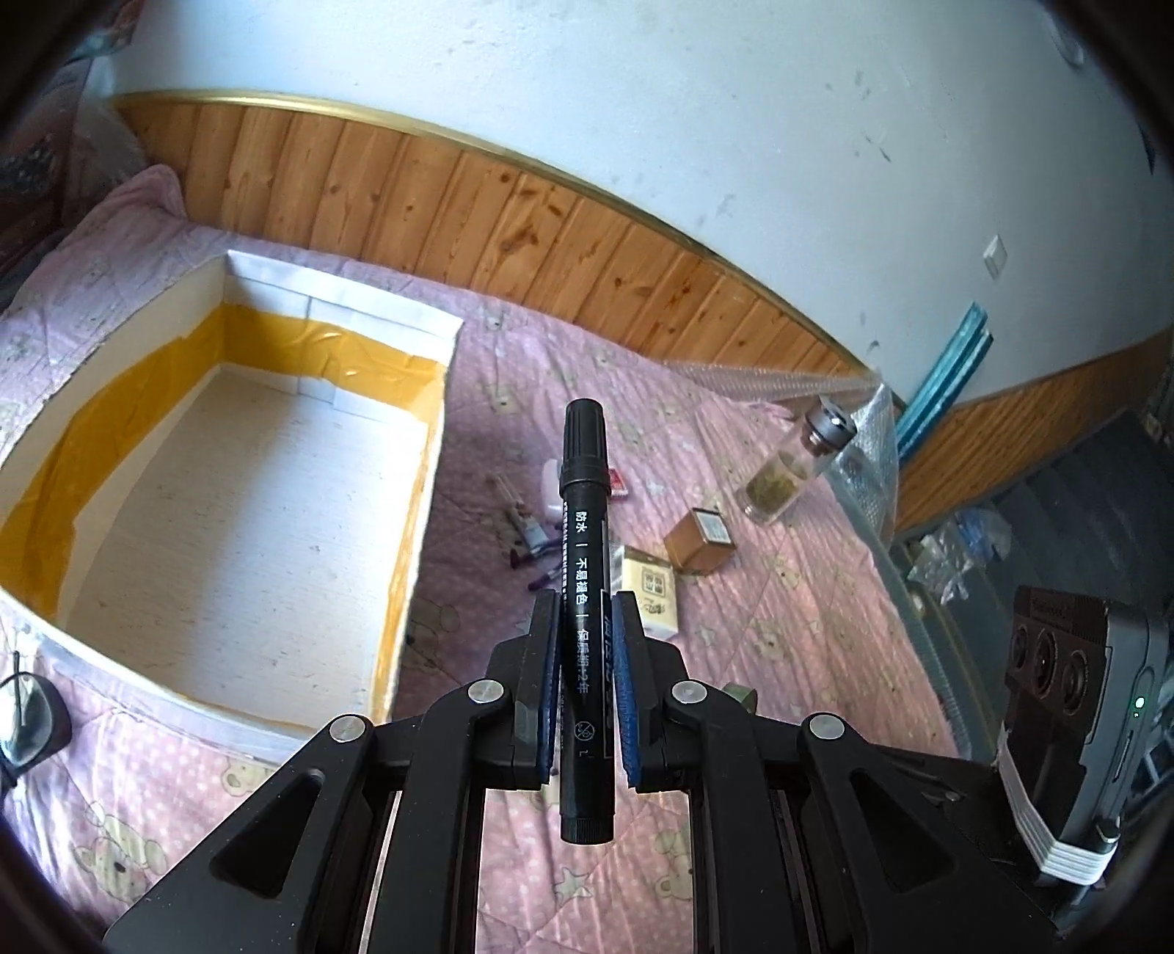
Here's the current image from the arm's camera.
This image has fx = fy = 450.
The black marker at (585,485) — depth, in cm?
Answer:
13.3 cm
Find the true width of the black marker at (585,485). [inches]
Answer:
0.5 in
